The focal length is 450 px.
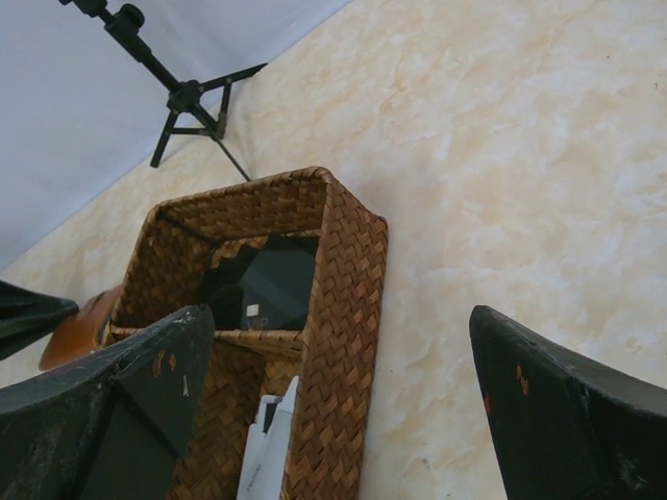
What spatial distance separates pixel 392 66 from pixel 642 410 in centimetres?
40.2

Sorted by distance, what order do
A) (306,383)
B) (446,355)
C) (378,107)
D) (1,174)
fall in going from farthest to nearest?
(1,174) → (378,107) → (446,355) → (306,383)

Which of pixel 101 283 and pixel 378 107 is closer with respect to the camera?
pixel 378 107

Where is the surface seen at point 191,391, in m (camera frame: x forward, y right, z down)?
(0.130, -0.041, 0.040)

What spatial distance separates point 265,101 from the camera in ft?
1.65

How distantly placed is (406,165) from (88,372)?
30.4cm

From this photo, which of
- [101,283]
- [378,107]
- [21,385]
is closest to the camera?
[21,385]

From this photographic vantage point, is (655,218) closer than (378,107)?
Yes

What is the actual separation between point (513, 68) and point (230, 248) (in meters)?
0.28

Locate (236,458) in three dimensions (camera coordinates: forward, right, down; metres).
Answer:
(0.315, -0.068, 0.146)

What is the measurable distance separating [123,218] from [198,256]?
0.654 ft

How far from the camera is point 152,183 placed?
55.7cm

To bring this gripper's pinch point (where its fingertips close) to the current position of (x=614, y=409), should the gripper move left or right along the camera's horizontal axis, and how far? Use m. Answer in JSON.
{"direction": "right", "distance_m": 0.042}

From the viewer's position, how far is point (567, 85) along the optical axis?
310 mm

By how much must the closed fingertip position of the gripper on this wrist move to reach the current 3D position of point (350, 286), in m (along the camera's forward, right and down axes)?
(0.133, 0.010, 0.002)

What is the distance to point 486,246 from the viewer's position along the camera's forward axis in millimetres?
293

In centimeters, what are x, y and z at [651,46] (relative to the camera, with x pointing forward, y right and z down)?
(28.9, 21.1, -13.5)

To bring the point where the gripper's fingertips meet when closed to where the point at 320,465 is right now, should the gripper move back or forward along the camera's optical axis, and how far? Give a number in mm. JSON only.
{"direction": "forward", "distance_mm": 90}

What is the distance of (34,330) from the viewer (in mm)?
466

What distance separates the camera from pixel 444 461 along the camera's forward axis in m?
0.25

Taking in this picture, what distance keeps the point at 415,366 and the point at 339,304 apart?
0.218 feet

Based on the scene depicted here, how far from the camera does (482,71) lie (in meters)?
0.36

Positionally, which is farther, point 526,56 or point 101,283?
point 101,283

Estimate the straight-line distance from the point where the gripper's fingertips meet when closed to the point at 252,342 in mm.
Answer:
148

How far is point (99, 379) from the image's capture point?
0.09 meters

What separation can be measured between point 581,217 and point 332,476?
0.692ft

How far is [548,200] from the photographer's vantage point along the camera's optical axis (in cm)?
28.3
